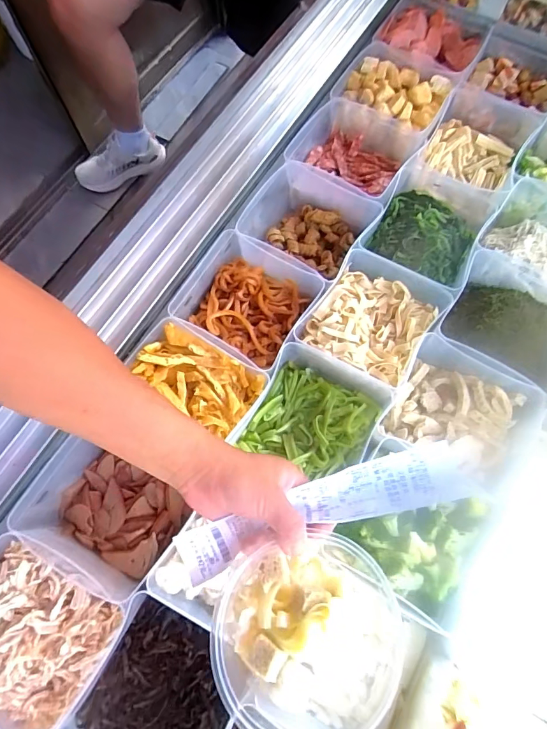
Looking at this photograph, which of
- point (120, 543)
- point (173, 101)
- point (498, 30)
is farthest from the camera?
point (173, 101)

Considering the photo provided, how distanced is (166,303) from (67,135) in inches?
39.84

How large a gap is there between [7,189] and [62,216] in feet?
0.769

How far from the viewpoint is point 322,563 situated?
431 mm

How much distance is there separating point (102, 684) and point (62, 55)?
4.234ft

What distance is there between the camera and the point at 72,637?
501 millimetres

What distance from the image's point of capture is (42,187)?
1307 mm

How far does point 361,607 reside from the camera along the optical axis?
551mm

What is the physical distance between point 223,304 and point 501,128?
1.940ft

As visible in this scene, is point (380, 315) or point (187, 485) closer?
point (187, 485)

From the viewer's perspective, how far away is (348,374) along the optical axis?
0.616 m

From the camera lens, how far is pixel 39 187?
4.293 feet

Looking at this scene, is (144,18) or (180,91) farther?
(144,18)

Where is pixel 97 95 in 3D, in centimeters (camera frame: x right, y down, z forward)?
(-45.1, -69.2, 106.9)

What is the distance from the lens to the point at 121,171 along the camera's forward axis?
1.230 m

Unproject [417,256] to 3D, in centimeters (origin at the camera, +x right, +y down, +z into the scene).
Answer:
(22.3, -16.7, 64.3)

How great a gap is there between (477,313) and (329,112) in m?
0.442

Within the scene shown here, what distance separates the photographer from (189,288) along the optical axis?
641 mm

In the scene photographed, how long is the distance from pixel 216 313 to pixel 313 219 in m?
0.237

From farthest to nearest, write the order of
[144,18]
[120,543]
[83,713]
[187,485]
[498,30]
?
[144,18]
[498,30]
[120,543]
[83,713]
[187,485]

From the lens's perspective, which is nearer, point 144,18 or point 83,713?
point 83,713

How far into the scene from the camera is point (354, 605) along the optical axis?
1.821 ft

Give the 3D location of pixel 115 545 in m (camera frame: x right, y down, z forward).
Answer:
(-0.234, 0.268, 0.615)
